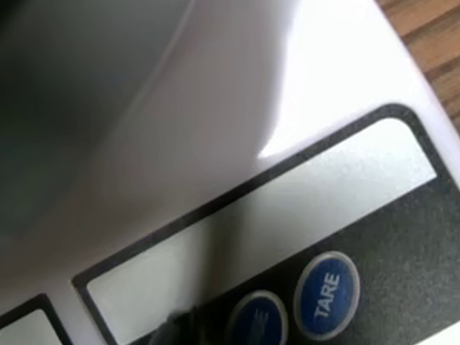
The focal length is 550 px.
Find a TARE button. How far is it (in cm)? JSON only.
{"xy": [328, 295], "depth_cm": 9.6}
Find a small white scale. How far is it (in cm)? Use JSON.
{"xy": [363, 57], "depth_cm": 9.9}
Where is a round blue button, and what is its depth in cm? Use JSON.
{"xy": [256, 332], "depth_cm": 9.7}
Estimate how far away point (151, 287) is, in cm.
10.0
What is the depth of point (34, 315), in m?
0.101
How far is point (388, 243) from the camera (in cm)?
9.6
